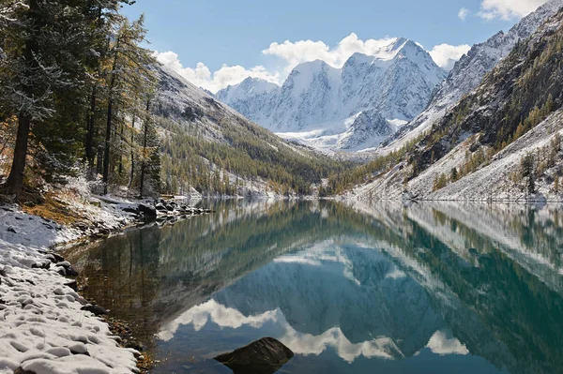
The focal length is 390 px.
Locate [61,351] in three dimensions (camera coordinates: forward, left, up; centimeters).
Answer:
(859, 479, -360)

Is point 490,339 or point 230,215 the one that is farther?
point 230,215

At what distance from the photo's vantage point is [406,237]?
4550 centimetres

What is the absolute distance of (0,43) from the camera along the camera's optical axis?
2311 centimetres

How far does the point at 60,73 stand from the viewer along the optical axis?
21.2 meters

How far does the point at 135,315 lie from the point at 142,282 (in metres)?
5.32

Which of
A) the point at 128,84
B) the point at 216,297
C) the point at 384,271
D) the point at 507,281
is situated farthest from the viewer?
the point at 128,84

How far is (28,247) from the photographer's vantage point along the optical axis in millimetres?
19047

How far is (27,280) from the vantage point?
1379cm

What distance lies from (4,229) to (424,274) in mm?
24739

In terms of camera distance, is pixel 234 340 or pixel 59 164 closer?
pixel 234 340

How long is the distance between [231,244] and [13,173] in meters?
19.0

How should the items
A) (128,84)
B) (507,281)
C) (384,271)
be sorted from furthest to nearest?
(128,84)
(384,271)
(507,281)

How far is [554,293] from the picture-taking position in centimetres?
2002

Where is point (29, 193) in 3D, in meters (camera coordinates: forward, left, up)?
(27.42, 17.53, -0.46)

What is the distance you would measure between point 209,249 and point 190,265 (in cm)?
742

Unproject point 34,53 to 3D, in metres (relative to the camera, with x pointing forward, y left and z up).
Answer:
(21.27, 13.34, 7.19)

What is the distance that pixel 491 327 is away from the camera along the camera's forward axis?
1558 centimetres

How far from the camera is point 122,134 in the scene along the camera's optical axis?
49469 millimetres

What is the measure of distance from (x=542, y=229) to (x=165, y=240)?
4568 centimetres

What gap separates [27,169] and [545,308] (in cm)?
3221

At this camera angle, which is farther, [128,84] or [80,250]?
[128,84]

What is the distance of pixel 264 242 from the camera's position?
135 ft
